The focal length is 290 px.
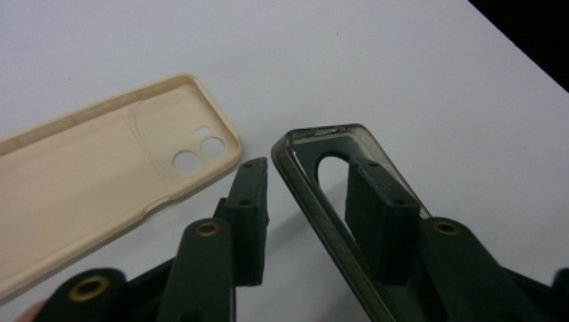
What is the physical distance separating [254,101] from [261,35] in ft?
0.245

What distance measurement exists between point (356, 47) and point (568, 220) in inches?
10.05

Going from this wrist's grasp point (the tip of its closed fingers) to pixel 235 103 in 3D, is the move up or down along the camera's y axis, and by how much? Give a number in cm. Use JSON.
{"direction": "up", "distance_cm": 5.3}

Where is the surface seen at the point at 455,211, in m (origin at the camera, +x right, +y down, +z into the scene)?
(0.143, 0.042, 0.241)

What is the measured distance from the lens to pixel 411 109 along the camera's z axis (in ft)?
0.906

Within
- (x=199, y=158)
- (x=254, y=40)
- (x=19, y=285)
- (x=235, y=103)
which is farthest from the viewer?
(x=254, y=40)

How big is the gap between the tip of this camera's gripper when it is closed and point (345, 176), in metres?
0.121

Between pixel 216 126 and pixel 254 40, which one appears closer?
pixel 216 126

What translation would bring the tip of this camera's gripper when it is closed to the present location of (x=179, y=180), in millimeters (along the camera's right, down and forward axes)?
(-79, 5, 80)

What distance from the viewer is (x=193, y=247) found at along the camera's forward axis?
6.4 centimetres

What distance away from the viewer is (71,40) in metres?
0.217

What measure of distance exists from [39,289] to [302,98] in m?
0.211

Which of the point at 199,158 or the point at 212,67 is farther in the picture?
the point at 212,67

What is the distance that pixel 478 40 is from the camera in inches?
13.77

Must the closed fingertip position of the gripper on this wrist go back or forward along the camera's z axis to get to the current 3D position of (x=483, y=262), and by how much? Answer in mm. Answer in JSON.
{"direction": "back", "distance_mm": 54}

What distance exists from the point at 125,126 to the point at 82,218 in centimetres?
6.5

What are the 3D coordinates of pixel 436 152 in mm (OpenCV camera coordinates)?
(138, -8, 262)

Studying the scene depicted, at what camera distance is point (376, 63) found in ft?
0.951

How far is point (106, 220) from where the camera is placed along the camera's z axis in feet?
0.565

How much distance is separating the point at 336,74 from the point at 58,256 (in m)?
0.244

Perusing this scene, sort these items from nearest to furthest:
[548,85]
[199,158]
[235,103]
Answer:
[199,158]
[235,103]
[548,85]

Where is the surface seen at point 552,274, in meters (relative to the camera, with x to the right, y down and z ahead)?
(0.222, 0.093, 0.240)

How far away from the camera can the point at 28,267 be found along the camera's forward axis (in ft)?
0.504

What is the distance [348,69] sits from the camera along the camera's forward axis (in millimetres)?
277

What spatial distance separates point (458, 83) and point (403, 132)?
0.348 feet

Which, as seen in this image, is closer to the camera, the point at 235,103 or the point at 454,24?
the point at 235,103

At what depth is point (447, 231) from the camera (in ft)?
0.229
